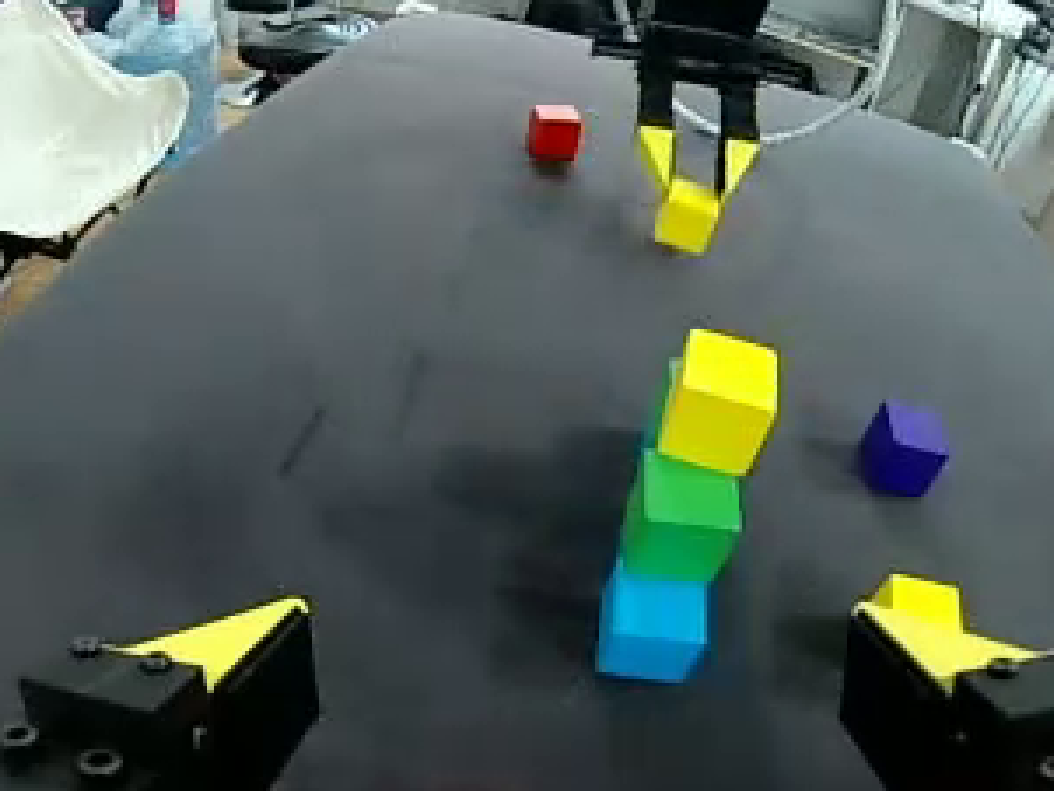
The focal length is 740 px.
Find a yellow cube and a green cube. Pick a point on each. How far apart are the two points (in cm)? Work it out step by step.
Yellow cube: at (719, 418), depth ≈ 21.9 cm
Green cube: at (677, 537), depth ≈ 21.8 cm
Difference across the image ≈ 3.8 cm
Depth difference = 21.9 - 21.8 = 0.1 cm
Straight-line distance = √(difference across the image² + depth difference²) = √(3.8² + 0.1²) = 3.8 cm
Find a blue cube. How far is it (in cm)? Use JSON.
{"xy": [656, 617], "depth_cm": 22.0}
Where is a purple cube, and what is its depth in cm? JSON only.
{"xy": [905, 442], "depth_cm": 30.5}
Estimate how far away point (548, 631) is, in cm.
24.3
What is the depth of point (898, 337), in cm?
42.5
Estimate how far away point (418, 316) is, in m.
0.361
